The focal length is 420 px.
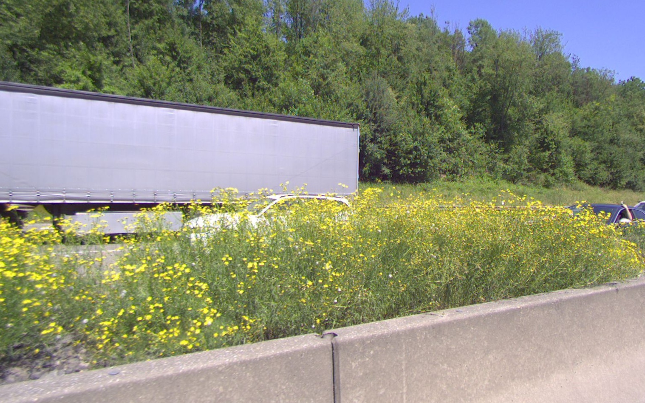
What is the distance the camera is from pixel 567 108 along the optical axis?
64.5 metres

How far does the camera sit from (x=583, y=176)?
62172mm

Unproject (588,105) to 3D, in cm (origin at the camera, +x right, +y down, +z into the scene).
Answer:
(4560, -1577, 7033)

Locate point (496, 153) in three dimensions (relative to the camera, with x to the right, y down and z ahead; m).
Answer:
(20.11, -5.31, 47.72)

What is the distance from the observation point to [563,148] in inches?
2120

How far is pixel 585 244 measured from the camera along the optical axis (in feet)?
11.4

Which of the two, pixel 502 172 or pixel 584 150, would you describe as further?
pixel 584 150

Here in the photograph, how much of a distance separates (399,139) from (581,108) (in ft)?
155

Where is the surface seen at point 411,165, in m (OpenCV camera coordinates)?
(7.74, -2.99, 35.91)

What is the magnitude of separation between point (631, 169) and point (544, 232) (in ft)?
235

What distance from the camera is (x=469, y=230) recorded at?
3.04 meters

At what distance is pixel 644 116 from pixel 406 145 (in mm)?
63691

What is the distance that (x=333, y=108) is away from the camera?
1268 inches

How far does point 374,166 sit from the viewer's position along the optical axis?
16289 millimetres

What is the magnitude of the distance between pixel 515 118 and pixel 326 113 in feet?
94.7

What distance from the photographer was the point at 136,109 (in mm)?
11890

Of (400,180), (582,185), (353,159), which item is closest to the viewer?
(353,159)

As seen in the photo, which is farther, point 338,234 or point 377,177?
point 377,177

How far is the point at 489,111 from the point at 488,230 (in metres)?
53.5

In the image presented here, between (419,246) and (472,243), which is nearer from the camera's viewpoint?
(419,246)

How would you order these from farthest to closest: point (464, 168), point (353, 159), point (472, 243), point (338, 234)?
point (464, 168)
point (353, 159)
point (472, 243)
point (338, 234)

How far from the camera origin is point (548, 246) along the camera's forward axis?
3.16m

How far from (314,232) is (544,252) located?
1750 mm
